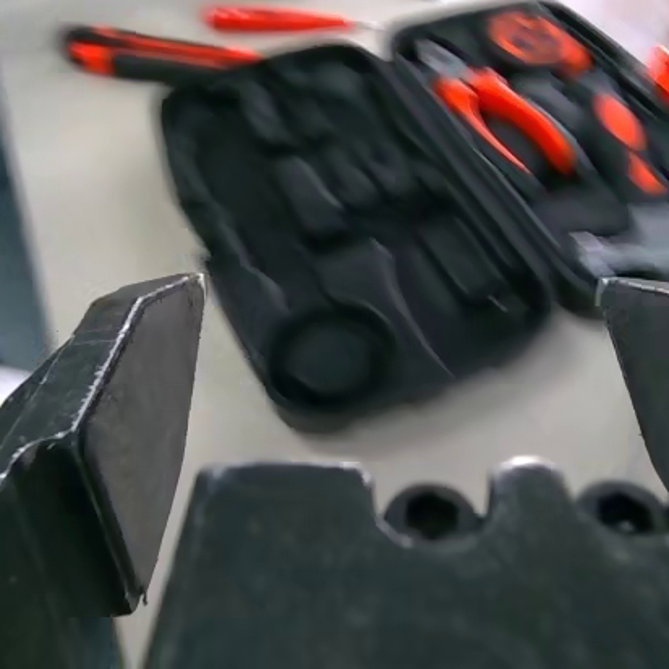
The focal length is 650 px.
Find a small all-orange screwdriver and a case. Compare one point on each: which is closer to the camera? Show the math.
Small all-orange screwdriver: at (224, 17), depth ≈ 45.1 cm
Case: at (386, 263), depth ≈ 30.8 cm
Compare the depths: 30.8 < 45.1
Answer: case
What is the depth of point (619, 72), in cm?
39.1
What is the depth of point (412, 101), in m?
0.375
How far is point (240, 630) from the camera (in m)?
0.043
